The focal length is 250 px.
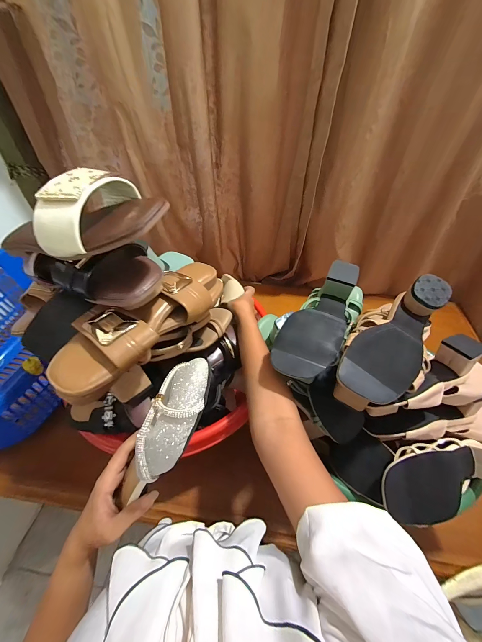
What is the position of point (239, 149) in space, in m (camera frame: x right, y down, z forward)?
(-0.003, -0.454, 0.666)

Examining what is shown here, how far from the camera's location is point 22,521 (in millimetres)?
1126

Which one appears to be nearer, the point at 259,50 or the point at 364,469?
the point at 364,469

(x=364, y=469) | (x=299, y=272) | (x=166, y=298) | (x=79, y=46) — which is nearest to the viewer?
(x=166, y=298)

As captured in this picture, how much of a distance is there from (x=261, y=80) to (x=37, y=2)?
480mm

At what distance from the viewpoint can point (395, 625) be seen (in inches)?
5.87

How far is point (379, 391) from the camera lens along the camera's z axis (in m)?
0.293

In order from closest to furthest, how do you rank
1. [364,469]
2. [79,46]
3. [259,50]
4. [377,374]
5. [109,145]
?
[377,374]
[364,469]
[259,50]
[79,46]
[109,145]

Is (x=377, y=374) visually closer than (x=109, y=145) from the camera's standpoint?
Yes

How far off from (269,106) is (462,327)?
0.964 metres

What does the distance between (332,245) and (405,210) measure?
0.683ft

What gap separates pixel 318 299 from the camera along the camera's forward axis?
439 millimetres

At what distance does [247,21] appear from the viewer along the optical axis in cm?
46.7

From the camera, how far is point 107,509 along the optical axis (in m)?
0.281

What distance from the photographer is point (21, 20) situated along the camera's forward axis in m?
0.551

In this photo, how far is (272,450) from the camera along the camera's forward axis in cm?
31.2

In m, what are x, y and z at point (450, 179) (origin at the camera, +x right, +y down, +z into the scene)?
(0.530, -0.356, 0.624)

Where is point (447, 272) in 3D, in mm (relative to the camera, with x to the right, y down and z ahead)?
(787, -184, 943)

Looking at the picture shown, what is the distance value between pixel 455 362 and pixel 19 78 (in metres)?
1.169

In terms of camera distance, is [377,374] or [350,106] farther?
[350,106]

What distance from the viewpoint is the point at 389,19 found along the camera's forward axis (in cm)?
42.5

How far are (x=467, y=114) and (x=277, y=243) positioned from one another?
0.526 m

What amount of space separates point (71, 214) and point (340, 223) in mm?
684
